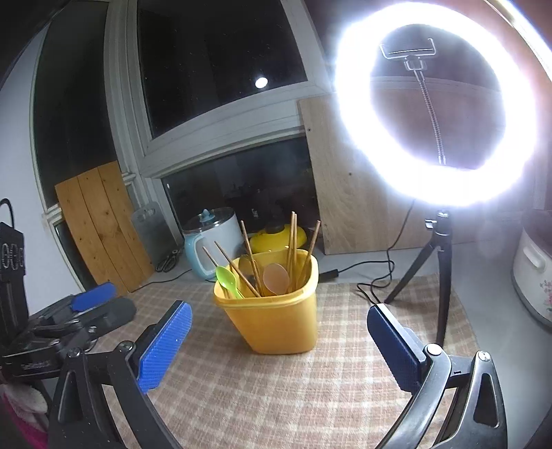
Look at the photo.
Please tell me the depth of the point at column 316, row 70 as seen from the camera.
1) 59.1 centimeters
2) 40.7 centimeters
2
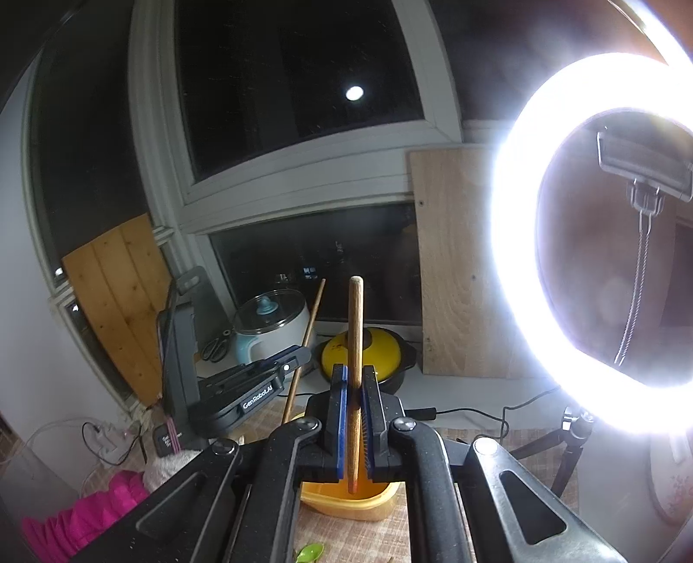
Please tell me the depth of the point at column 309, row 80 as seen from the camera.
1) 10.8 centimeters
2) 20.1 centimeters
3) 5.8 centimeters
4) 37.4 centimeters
4
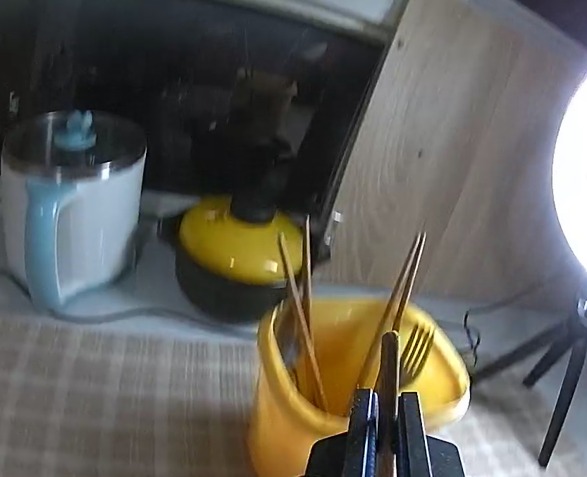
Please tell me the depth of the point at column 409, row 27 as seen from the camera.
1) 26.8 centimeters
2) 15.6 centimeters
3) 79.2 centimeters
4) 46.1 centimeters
4
